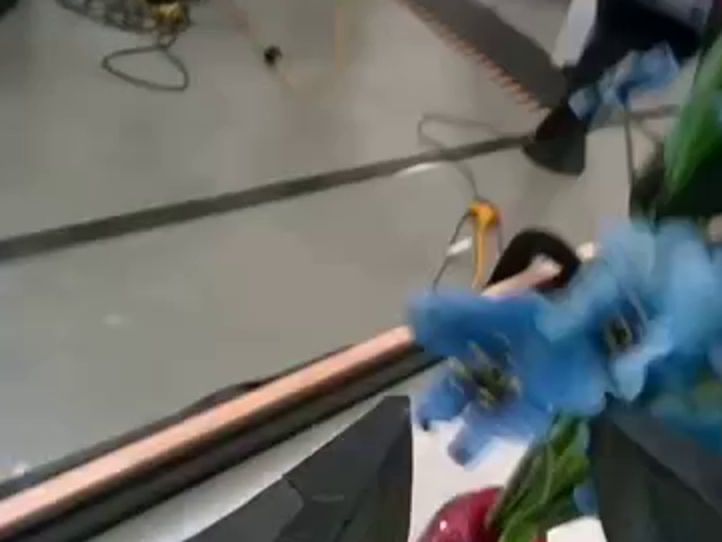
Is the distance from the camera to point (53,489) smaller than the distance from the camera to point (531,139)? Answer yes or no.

Yes

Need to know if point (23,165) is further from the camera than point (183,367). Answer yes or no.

Yes

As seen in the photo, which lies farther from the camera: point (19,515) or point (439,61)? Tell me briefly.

Of point (19,515) and point (439,61), the one farther from the camera is point (439,61).

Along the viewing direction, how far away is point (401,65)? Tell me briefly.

Point (401,65) is at a depth of 275 centimeters.

